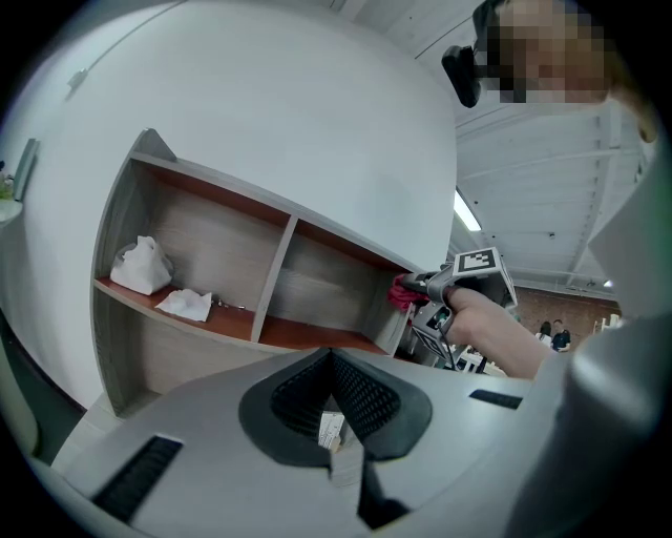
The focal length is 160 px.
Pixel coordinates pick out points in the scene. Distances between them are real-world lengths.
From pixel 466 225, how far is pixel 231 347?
279.8 centimetres

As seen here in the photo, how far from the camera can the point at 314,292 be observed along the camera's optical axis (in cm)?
39.1

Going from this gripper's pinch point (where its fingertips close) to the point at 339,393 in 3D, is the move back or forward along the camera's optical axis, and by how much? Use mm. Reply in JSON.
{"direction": "back", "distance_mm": 21}

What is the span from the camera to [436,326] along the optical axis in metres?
0.175

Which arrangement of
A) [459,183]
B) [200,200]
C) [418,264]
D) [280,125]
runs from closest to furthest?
[200,200], [280,125], [418,264], [459,183]

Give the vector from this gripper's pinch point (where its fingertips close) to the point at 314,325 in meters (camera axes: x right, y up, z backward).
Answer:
(-0.063, -0.094, -0.284)

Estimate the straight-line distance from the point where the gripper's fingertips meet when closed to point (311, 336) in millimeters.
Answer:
241

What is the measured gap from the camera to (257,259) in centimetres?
32.6

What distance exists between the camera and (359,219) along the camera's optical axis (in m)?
0.426

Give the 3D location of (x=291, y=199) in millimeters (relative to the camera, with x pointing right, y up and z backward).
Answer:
(-104, 163, -346)

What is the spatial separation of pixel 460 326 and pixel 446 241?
622 millimetres

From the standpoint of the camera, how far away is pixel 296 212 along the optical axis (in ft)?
0.749

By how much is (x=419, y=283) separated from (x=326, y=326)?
26.6 centimetres

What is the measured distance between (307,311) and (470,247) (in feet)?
14.759

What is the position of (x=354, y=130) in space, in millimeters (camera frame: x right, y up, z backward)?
(58, 425, -396)

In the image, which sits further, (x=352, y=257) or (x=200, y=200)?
(x=352, y=257)

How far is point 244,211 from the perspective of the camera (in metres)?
0.294

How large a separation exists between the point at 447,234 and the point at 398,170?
0.384 metres

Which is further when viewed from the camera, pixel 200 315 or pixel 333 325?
pixel 333 325

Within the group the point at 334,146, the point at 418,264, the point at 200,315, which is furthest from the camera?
the point at 418,264

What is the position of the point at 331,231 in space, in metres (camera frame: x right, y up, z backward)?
(-0.007, 0.060, -0.254)

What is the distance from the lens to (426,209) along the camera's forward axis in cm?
55.3

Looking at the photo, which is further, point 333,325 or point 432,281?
point 333,325

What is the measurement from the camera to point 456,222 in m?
2.593

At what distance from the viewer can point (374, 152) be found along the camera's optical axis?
16.97 inches

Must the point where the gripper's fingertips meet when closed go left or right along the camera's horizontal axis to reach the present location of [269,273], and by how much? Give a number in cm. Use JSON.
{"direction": "left", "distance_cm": 11.1}

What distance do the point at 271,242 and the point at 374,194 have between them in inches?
12.72
